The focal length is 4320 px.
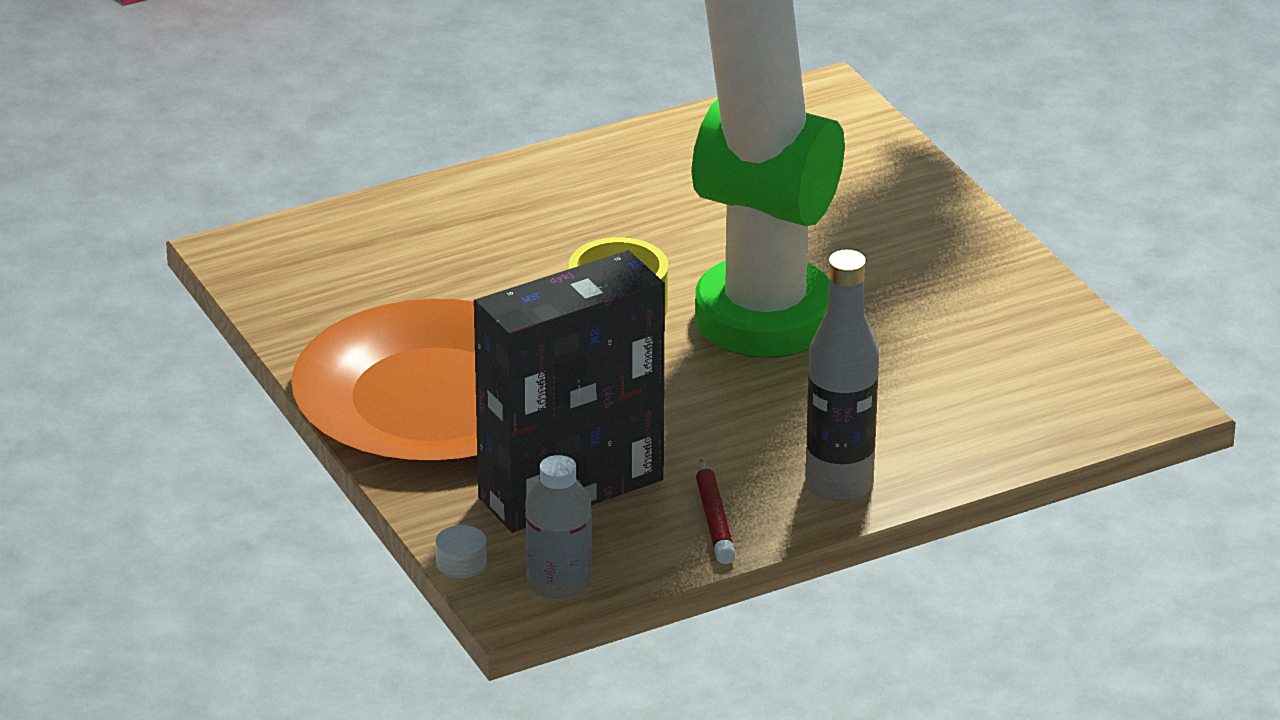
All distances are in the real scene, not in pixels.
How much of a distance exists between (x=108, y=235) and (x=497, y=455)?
6.698 feet

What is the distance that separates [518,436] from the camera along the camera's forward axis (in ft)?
12.007

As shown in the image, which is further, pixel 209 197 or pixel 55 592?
pixel 209 197

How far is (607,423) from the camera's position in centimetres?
370.7

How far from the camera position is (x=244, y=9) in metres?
6.122

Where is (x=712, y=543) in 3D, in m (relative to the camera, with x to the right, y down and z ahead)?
(0.062, 0.157, 3.702)

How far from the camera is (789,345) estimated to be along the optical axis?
12.881ft

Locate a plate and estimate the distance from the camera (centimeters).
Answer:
[395,380], 389.6 centimeters

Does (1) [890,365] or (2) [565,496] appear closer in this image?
(2) [565,496]

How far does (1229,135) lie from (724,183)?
2.121 meters

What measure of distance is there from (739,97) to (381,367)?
41.9 centimetres

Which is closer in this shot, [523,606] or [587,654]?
[523,606]

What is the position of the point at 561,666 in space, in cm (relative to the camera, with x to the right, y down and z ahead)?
(-8.9, 34.7, 489.6)

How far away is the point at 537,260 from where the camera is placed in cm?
406.6

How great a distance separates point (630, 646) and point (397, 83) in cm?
128.9

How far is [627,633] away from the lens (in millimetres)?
3638

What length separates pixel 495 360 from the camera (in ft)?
11.925

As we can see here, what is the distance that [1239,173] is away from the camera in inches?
227.11
